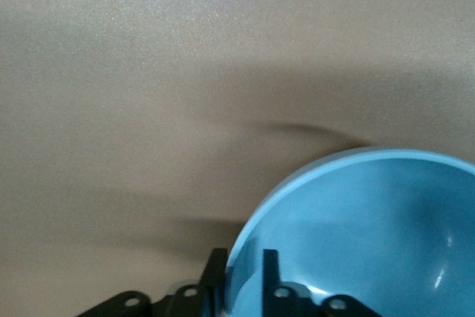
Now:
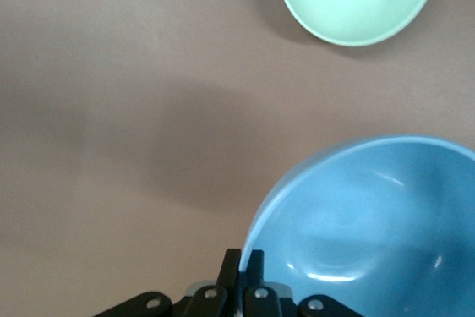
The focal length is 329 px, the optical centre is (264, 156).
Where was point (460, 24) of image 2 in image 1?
out of view
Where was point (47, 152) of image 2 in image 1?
hidden
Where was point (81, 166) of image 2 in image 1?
hidden
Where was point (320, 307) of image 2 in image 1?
on the gripper
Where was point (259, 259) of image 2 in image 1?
on the gripper
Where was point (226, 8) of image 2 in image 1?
out of view
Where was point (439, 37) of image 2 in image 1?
out of view
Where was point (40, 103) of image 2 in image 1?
[201, 193]
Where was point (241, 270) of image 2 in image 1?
on the gripper
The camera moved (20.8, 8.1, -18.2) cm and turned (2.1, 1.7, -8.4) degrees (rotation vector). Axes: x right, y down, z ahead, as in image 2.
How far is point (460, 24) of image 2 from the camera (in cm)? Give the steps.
Same point in image 1: out of view, so can't triangulate
Depth by eye ≈ 33.3 cm
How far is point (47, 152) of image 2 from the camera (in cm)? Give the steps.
Same point in image 1: hidden, so can't triangulate
Depth by eye ≈ 37.9 cm
